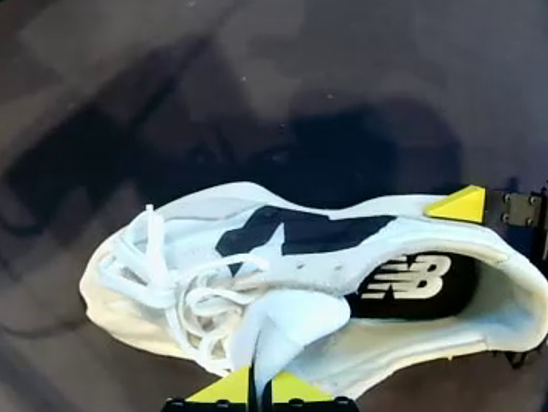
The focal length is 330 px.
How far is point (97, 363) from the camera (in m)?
0.277
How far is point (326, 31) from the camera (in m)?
0.194
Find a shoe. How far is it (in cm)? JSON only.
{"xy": [227, 277], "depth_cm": 15.5}
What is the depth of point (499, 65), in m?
0.181
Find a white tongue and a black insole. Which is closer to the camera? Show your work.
White tongue: at (286, 320), depth ≈ 12.0 cm
Black insole: at (419, 285), depth ≈ 19.3 cm
Compare the depths: 12.0 < 19.3
Closer: white tongue
